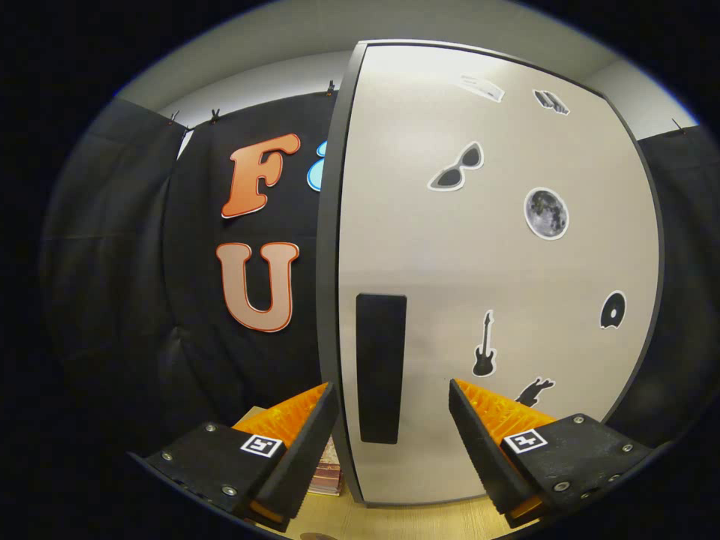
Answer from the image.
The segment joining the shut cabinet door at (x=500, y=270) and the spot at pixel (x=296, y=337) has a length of 26.5 inches.
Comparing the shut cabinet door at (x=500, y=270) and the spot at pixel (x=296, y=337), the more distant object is the spot at pixel (x=296, y=337).
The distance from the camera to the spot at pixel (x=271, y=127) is 27.8 inches.
